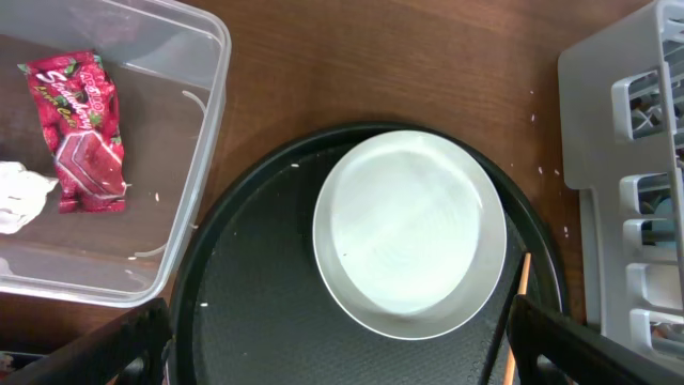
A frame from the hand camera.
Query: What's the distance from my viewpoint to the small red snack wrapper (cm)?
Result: 27.5
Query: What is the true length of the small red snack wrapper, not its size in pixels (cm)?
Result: 12.9
